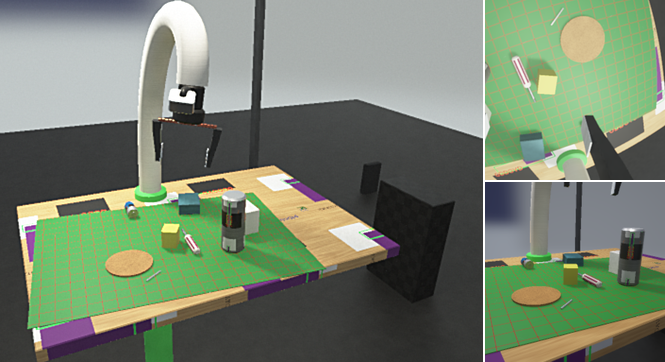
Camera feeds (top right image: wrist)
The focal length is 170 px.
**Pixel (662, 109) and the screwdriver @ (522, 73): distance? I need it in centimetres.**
Around 44.5 cm.

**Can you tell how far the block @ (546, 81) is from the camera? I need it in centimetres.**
32.8 cm from the camera.

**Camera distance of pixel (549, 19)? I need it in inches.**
Roughly 12.5 in from the viewpoint.

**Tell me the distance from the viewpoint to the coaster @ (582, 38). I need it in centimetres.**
About 35.1 cm.

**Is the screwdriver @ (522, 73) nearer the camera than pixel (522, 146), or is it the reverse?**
The screwdriver @ (522, 73) is closest.

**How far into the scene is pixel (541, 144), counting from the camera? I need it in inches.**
Around 16.0 in.

